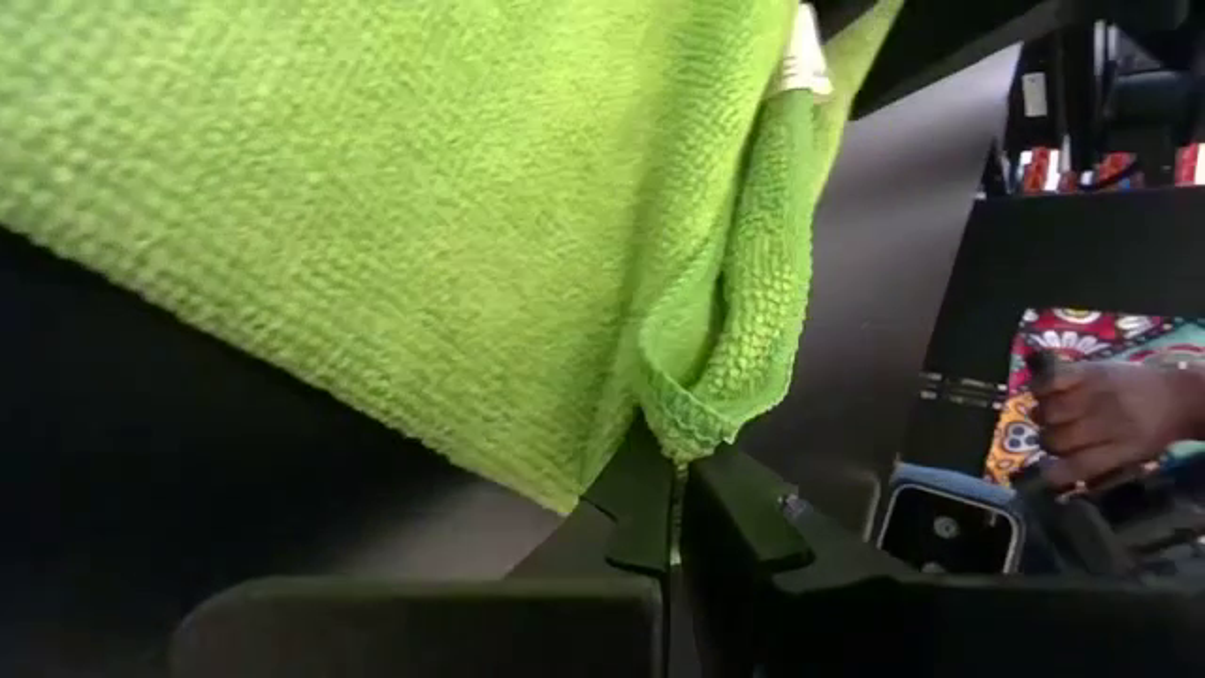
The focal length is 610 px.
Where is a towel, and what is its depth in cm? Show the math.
Pixel: (462, 198)
Opposite edges: (59, 255), (808, 255)
Apparent span = 808 - 59 = 749 px
Physical span ≈ 11.0 cm
Depth = focal length · physical span / apparent span = 610 · 11.0 / 749 = 9.0 cm
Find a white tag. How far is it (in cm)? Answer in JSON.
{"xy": [804, 66], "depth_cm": 12.7}
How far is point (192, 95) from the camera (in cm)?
6.1
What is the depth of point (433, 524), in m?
0.093
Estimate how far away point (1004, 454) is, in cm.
161.8
